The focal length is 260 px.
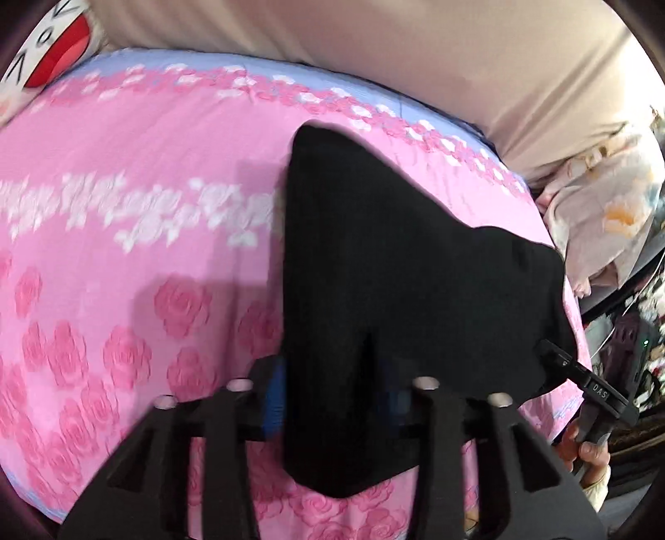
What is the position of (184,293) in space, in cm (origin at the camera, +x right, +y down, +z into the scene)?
(-8.7, 1.3, 13.5)

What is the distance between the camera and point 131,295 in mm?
120

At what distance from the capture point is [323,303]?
0.127m

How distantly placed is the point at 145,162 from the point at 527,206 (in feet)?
2.477

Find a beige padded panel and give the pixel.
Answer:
(374, 42)

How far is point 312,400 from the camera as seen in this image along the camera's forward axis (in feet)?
0.347

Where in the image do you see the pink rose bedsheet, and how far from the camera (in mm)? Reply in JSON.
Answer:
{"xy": [125, 249], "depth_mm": 129}

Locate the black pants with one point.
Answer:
(395,270)

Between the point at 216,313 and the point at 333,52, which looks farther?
the point at 333,52

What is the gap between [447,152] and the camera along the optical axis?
412 millimetres

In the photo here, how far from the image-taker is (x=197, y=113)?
0.716ft

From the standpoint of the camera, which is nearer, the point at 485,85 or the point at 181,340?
the point at 181,340

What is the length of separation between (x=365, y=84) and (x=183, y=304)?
52.1 centimetres

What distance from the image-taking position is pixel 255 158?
213 millimetres

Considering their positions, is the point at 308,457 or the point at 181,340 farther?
the point at 181,340

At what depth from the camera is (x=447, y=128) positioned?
479 mm

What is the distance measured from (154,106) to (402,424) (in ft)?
1.181

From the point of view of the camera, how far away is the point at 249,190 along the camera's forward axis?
192 millimetres

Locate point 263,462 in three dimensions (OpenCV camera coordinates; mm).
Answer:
(-36, 102, 106)

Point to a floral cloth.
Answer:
(603, 208)

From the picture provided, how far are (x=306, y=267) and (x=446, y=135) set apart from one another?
0.501 metres
